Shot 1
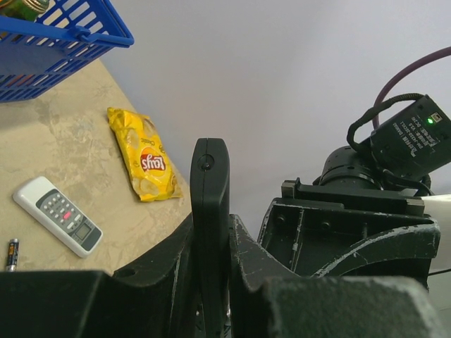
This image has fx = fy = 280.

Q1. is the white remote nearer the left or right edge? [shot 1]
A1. left

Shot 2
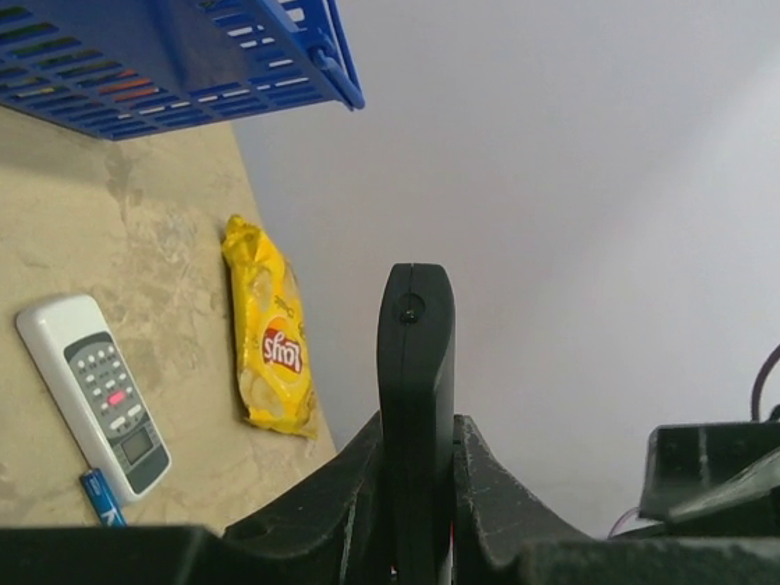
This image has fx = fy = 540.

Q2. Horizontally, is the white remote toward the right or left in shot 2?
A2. left

